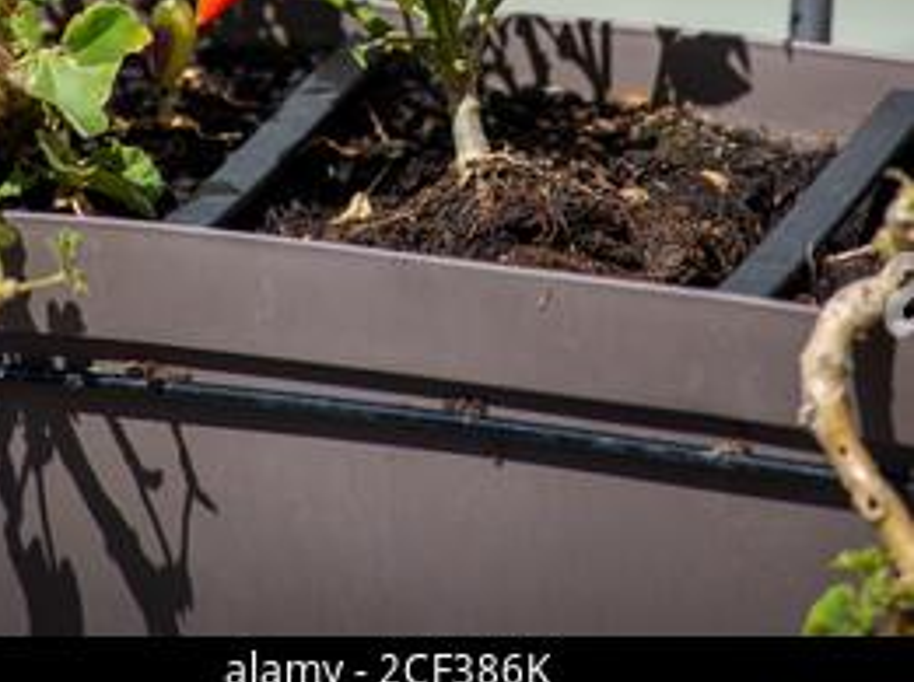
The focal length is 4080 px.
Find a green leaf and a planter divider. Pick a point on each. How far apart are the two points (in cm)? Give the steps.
Green leaf: at (89, 64), depth ≈ 109.2 cm
Planter divider: at (271, 145), depth ≈ 117.4 cm
Offset across the image ≈ 5.4 cm
Depth offset = 117.4 - 109.2 = 8.2 cm
Straight-line distance = sqrt(offset across the image^2 + depth offset^2) = sqrt(5.4^2 + 8.2^2) = 9.8 cm
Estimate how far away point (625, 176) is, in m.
1.185
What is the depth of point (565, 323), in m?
1.016
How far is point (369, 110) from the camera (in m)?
1.247
